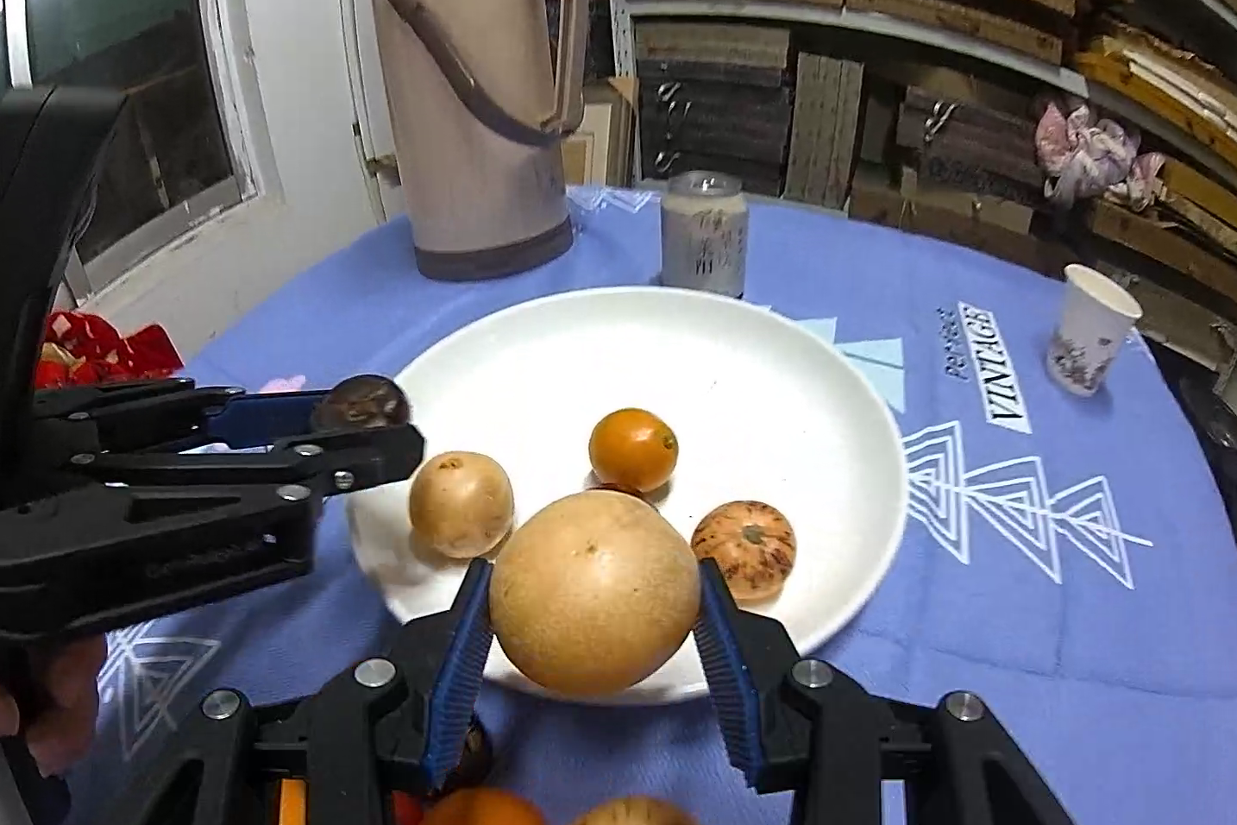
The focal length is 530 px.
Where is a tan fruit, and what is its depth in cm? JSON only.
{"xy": [597, 583], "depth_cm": 9.6}
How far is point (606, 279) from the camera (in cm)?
42.2
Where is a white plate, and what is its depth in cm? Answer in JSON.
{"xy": [774, 420], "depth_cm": 26.9}
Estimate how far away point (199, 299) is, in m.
1.008
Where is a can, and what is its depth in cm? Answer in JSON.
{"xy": [702, 205], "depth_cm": 33.0}
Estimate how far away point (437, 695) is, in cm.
7.1
